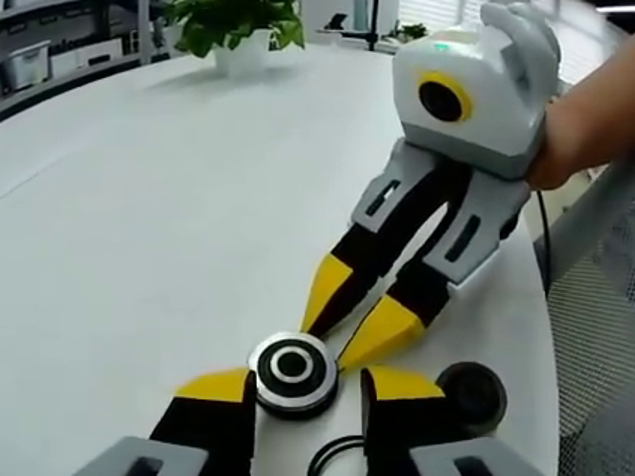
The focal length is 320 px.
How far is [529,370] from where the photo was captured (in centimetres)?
15.6

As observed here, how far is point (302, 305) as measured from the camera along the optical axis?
0.19m

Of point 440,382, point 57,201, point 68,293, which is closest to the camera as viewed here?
point 440,382

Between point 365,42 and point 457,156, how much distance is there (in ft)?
6.76

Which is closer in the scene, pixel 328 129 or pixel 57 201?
pixel 57 201

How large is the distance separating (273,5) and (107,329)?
2.376 feet

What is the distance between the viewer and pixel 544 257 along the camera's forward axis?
25.0 centimetres

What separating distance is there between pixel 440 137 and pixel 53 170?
44.3 cm

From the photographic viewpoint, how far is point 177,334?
0.17 metres

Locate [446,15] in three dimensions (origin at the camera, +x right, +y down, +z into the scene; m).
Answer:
(2.096, -3.593, 3.937)

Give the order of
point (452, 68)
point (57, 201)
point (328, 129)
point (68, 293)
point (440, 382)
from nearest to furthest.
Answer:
point (452, 68), point (440, 382), point (68, 293), point (57, 201), point (328, 129)

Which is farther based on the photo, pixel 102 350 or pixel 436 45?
pixel 102 350

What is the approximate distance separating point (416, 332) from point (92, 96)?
35.40 inches

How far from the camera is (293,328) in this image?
178mm

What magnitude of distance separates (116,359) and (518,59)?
253 mm

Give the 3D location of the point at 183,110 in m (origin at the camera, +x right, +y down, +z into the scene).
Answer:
(-0.232, -0.218, 0.485)

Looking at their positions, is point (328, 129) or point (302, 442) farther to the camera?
point (328, 129)

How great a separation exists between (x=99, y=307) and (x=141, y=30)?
8.214ft

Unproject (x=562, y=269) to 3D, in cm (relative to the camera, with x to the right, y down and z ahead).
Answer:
(22.4, 3.2, 22.9)

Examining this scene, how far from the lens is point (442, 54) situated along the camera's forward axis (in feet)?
0.36

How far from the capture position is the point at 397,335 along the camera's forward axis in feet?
0.46

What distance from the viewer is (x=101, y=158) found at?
33.3cm

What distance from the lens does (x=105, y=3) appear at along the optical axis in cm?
154.9
